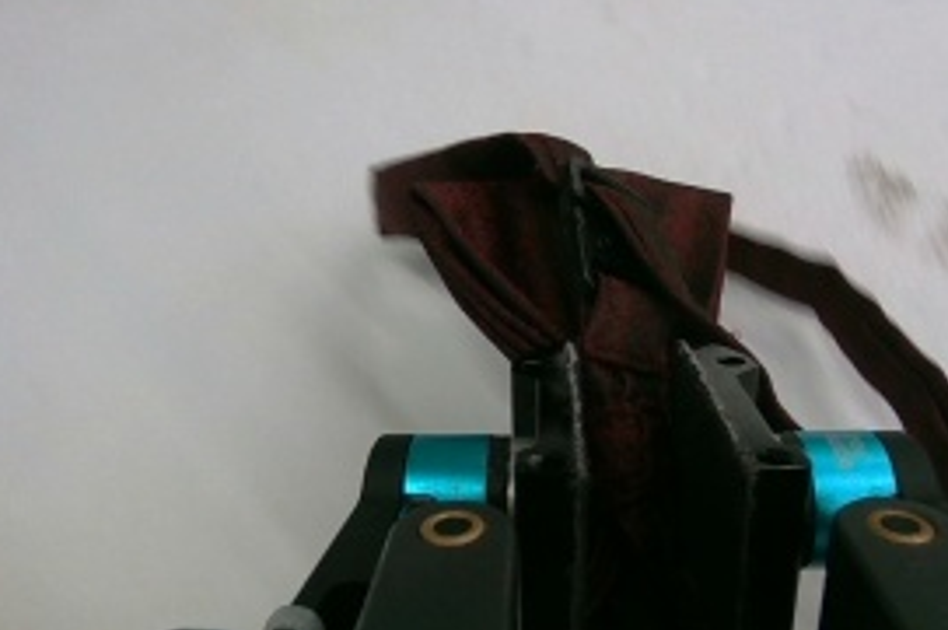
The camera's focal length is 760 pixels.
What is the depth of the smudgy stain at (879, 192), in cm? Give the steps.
Physical size ~ 1.9 cm
Edge pixels: (847, 173), (910, 211)
Apparent size = sqrt((910 - 847)**2 + (211 - 173)**2) = 74 px
Depth = focal length * physical size / apparent size = 760 * 1.9 / 74 = 19.5 cm
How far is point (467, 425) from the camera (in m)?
0.16
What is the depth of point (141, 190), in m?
0.20
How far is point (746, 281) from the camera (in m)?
0.18
